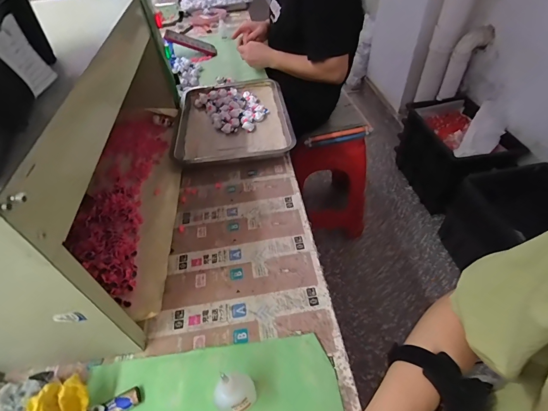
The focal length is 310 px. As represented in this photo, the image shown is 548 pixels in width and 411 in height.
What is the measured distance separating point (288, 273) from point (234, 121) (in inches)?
17.32

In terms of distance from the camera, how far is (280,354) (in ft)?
1.282

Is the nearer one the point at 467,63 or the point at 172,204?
the point at 172,204

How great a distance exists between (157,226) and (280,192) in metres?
0.234

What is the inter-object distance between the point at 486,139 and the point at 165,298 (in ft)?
4.810

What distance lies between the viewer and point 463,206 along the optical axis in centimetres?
115.3

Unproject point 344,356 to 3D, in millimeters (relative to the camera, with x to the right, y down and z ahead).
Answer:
(88, 188, 387)

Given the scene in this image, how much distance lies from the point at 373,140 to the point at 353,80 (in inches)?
27.45

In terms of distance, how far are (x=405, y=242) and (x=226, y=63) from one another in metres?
1.096

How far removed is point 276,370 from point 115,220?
374mm

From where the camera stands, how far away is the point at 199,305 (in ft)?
1.472

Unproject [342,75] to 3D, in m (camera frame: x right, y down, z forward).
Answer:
(0.194, -0.369, 0.878)

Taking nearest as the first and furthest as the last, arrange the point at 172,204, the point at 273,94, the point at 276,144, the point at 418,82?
the point at 172,204 < the point at 276,144 < the point at 273,94 < the point at 418,82

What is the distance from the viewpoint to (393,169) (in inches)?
70.93

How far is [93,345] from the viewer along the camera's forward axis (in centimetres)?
41.5

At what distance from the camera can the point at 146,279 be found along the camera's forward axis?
0.473 metres

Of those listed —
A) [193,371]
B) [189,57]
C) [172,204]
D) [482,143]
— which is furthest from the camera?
[482,143]

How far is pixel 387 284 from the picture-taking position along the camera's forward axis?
4.294ft

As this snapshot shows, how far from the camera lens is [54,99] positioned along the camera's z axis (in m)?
0.314

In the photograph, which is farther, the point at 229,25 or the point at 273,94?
the point at 229,25

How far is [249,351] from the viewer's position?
0.400 meters

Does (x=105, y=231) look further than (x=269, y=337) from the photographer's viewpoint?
Yes

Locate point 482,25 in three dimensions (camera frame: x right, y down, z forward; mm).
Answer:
(955, -824, 1422)
